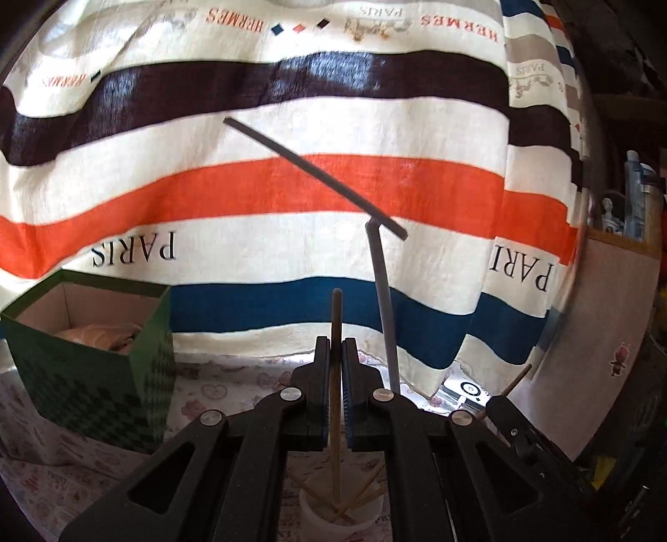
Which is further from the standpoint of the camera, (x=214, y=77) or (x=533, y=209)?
(x=533, y=209)

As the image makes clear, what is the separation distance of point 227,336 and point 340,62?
352 mm

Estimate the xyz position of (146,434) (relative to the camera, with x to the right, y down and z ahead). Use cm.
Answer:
(-16.3, 13.7, 14.9)

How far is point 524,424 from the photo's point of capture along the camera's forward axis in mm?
113

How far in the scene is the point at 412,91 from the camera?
0.651 feet

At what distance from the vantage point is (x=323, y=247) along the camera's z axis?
0.937ft

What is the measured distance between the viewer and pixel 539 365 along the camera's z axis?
299 millimetres

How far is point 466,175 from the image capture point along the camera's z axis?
0.20 m

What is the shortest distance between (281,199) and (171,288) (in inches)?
6.78

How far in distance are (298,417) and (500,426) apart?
0.15 meters

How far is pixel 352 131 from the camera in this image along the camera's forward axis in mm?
236

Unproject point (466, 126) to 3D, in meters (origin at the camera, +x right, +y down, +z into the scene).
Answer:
(0.124, -0.140, 0.181)

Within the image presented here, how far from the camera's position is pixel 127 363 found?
0.13 meters

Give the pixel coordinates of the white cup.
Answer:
[340, 515]

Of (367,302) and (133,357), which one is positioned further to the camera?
(367,302)

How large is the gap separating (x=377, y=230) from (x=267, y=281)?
0.449 feet

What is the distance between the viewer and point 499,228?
0.28 metres

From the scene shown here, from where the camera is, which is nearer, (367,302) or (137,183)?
(137,183)
